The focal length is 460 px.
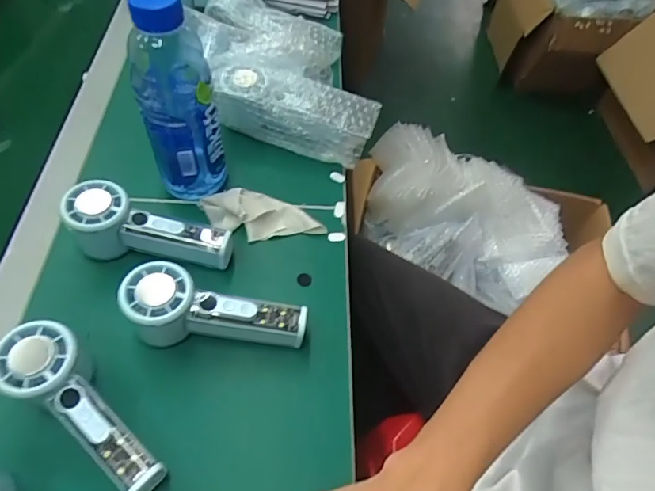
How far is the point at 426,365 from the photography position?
0.578 m

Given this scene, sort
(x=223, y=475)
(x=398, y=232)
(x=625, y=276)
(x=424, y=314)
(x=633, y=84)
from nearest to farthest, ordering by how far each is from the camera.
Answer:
(x=625, y=276) < (x=223, y=475) < (x=424, y=314) < (x=398, y=232) < (x=633, y=84)

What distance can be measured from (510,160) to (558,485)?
5.481ft

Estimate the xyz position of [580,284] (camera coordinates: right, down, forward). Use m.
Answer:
(0.197, 0.030, 0.361)

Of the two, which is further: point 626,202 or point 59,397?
point 626,202

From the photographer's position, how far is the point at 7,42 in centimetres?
120.5

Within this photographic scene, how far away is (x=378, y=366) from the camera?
58.1 cm

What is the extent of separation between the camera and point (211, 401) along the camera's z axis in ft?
1.311

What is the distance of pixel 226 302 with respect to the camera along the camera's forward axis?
39.1 centimetres

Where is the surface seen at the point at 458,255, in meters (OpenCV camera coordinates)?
(0.237, 0.018, 0.834)

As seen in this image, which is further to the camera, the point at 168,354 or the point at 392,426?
the point at 392,426

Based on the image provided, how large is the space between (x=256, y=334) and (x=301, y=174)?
0.210 metres

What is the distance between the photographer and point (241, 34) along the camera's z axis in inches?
22.50

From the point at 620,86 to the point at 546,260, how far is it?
87.5 centimetres

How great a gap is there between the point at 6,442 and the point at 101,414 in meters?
0.096

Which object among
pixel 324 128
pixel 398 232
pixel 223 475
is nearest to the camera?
pixel 223 475

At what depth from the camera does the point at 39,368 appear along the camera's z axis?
338mm

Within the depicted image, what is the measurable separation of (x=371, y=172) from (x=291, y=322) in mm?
725

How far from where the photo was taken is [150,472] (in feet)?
1.066

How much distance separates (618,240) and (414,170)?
1.895 ft

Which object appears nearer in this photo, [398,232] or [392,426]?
[392,426]

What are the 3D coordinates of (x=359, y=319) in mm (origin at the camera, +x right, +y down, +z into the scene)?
(40, 92, 576)

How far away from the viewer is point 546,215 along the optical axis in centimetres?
91.2
